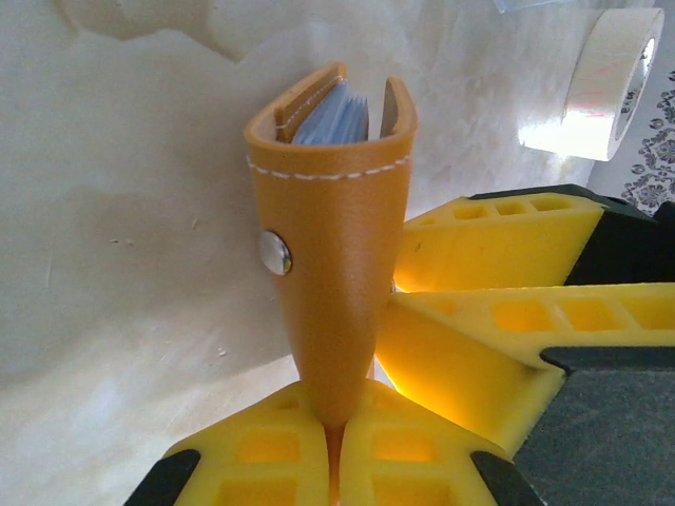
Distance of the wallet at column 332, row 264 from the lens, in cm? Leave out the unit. 6.3
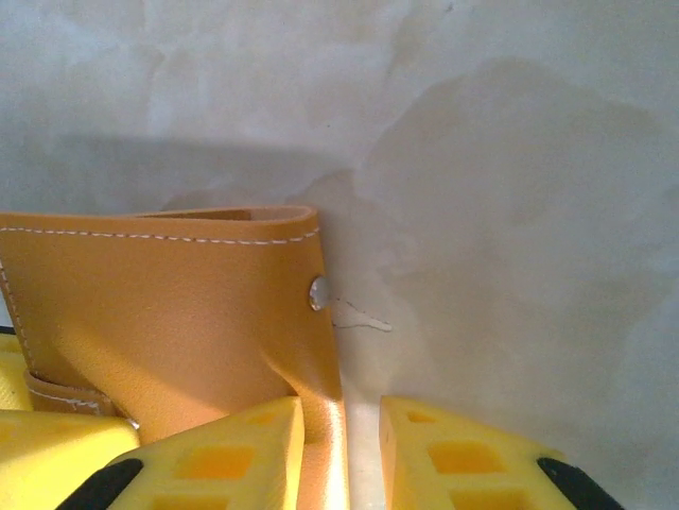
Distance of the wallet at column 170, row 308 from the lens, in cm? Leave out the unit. 8.6
